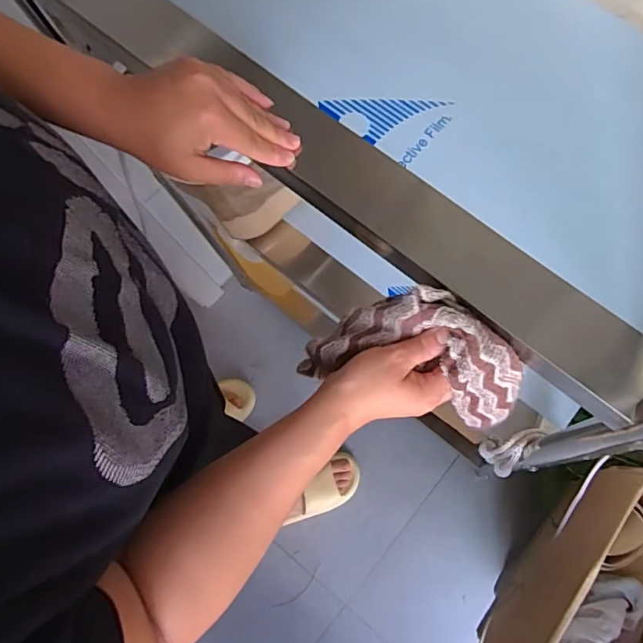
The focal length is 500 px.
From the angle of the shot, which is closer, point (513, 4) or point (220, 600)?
point (220, 600)

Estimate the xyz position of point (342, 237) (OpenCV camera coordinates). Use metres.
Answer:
(0.044, -0.128, 0.795)

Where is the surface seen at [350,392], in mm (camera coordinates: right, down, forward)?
(25, 53, 361)

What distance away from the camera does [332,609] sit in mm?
1085

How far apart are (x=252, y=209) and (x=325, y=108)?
0.322 meters

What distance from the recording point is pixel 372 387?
1.177 ft

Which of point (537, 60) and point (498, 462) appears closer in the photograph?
point (537, 60)

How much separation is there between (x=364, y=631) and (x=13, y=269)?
1074 mm

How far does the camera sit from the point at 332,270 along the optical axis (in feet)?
3.100

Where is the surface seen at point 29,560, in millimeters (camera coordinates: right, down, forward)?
(-104, 91, 207)

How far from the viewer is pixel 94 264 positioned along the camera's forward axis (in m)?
0.263

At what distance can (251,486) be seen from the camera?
1.131 feet

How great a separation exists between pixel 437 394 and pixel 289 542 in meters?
0.926

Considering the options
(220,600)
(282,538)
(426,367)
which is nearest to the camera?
(220,600)

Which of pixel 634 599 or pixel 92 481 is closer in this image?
pixel 92 481

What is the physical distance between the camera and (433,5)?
0.479 m

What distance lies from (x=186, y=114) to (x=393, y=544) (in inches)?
43.22

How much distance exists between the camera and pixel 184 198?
3.108 feet

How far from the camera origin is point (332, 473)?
3.707 ft

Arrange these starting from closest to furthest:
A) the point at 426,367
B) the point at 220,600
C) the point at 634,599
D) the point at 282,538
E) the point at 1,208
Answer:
the point at 1,208 < the point at 220,600 < the point at 426,367 < the point at 634,599 < the point at 282,538

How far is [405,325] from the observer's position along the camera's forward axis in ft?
1.224

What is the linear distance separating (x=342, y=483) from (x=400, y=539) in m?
0.230

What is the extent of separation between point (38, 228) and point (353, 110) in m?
0.285
